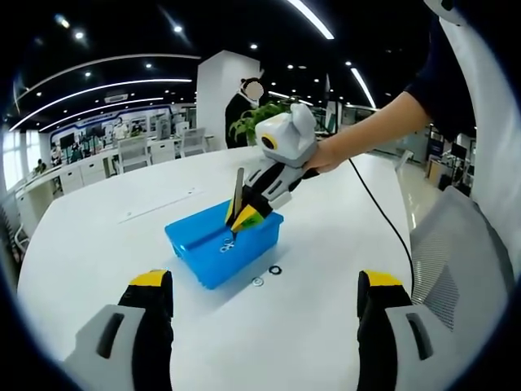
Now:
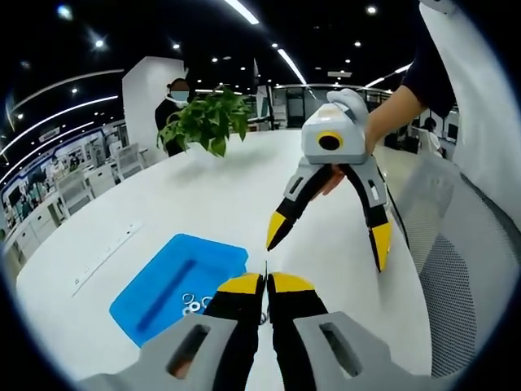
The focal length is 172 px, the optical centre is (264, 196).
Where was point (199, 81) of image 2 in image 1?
[273, 84]
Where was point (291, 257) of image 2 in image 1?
[314, 238]
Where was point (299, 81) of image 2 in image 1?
[369, 104]
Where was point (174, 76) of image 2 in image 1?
[249, 75]
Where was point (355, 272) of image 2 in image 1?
[358, 263]
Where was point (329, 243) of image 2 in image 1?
[346, 239]
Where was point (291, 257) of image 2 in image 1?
[314, 239]
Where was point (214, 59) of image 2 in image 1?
[289, 66]
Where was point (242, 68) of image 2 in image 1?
[316, 80]
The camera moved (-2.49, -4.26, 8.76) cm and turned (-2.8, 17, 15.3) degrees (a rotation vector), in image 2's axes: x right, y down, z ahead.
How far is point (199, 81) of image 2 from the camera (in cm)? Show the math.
Match in image 1: (273, 84)
Lens distortion: too large to triangulate
Depth by eye ≈ 368.6 cm
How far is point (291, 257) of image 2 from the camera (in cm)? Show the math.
Match in image 1: (314, 238)
Lens distortion: small
With the camera's turn undone = (314, 238) rotated by (2.8, -17, -15.3) degrees = (270, 220)
Shift in y = 220 − 257 = -37 px
Pixels from centre = 220 − 196 = 24 px
Depth = (focal length × move down − pixels from centre × move ahead) ÷ shift = (172 × (-4.26) − 24 × 8.76) ÷ (-37) = (-732.72 − 210.24) ÷ (-37) = -942.96 ÷ (-37) = 25.5 cm
